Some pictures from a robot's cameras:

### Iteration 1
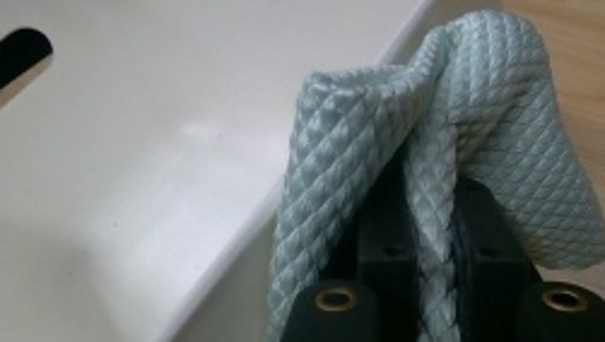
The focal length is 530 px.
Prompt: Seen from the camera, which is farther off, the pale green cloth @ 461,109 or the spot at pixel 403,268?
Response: The pale green cloth @ 461,109

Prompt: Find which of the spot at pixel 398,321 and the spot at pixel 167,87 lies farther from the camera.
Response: The spot at pixel 167,87

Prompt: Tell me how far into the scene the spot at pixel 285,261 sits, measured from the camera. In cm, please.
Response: 9.0 centimeters


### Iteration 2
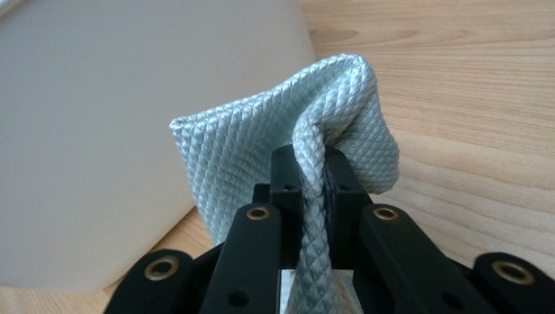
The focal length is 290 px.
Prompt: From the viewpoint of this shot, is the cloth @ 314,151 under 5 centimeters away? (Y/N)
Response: N

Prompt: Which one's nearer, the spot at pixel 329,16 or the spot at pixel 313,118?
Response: The spot at pixel 313,118

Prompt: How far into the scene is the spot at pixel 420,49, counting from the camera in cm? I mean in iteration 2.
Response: 21.1 centimeters

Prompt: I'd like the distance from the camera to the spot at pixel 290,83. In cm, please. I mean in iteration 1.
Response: 28.7 centimeters

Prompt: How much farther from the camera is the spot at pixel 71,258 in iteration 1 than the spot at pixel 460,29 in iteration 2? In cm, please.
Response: 10.8 centimeters

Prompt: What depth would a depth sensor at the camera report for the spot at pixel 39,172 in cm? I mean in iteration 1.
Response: 30.9 centimeters

